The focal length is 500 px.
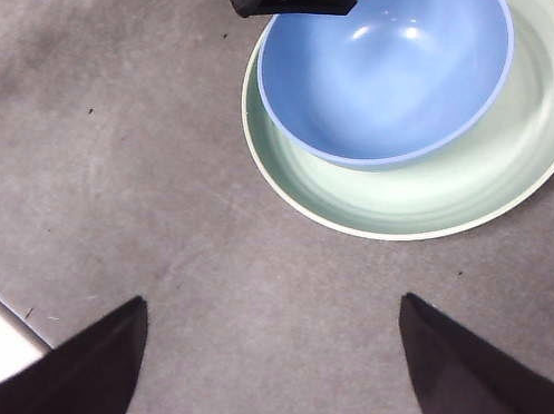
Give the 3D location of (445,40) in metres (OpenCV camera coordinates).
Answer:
(0.108, -0.108, 0.323)

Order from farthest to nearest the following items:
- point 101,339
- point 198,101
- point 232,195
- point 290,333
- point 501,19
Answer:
point 198,101, point 232,195, point 290,333, point 501,19, point 101,339

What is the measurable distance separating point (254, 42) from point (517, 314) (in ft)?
0.825

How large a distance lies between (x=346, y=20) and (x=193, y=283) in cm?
20.1

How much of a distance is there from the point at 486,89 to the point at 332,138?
0.092 m

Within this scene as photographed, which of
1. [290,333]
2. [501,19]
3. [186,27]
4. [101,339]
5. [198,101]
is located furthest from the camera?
[186,27]

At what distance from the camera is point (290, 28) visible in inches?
12.35

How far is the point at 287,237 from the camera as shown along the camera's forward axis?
1.043 ft

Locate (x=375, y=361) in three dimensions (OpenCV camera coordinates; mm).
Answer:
(54, 85, 281)

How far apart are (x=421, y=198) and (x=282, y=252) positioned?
0.090 meters

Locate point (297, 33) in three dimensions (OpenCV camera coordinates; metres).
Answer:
(0.013, -0.111, 0.318)

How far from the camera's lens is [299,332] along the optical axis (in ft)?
0.977

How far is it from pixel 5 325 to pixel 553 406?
1.204 ft

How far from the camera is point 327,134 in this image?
317 millimetres

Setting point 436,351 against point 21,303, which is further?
point 21,303

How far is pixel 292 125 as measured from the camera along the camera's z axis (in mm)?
296

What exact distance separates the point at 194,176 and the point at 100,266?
0.090m

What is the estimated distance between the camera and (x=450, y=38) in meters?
0.319

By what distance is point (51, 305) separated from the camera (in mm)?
352

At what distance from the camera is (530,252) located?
27.6 cm

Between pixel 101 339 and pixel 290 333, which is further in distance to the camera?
pixel 290 333

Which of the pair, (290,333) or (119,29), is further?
(119,29)

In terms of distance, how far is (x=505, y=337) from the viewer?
0.267m
